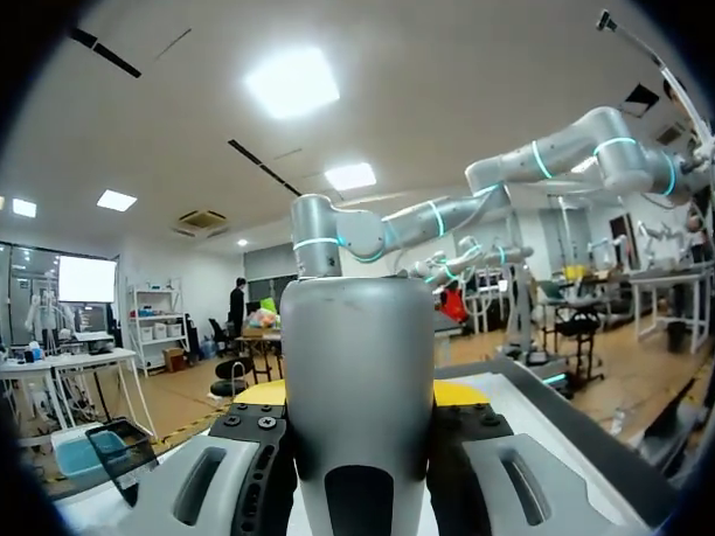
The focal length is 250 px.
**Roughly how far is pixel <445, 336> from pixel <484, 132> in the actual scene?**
235 cm

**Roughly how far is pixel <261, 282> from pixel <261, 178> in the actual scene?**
319 cm

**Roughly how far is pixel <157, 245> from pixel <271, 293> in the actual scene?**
283 cm

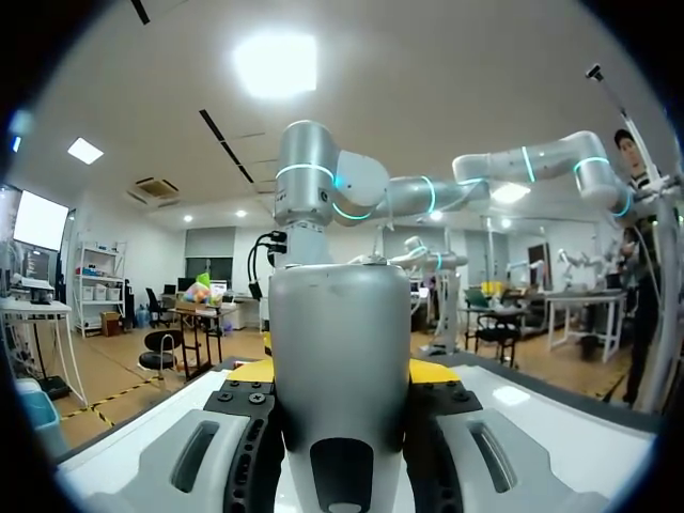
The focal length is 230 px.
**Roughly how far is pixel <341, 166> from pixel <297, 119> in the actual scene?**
211 cm

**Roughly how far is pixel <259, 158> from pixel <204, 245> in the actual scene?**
323 cm

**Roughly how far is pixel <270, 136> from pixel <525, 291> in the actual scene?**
437 cm

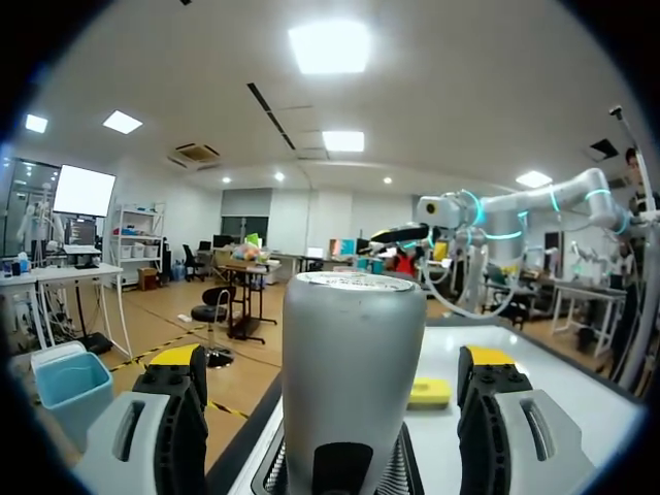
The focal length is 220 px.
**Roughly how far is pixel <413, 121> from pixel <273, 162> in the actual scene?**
266 cm

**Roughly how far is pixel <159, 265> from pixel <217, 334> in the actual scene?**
293 cm

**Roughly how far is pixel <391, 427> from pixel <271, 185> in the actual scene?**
551 cm

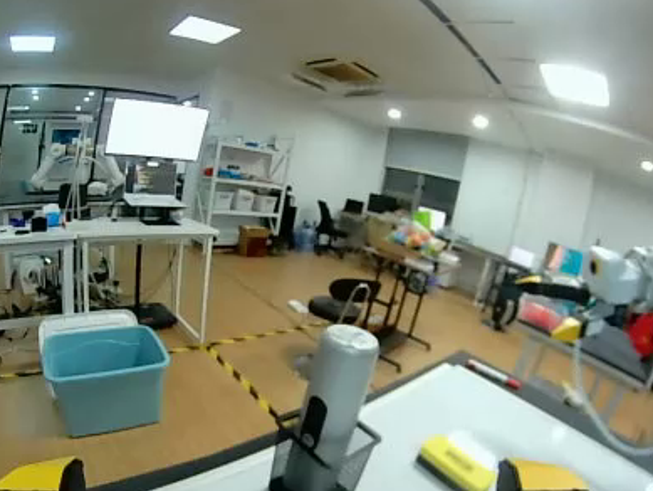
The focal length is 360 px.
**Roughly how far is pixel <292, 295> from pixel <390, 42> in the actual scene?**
266 cm

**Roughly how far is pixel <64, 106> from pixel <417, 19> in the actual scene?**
482 cm

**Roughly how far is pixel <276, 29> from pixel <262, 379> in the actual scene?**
313 cm

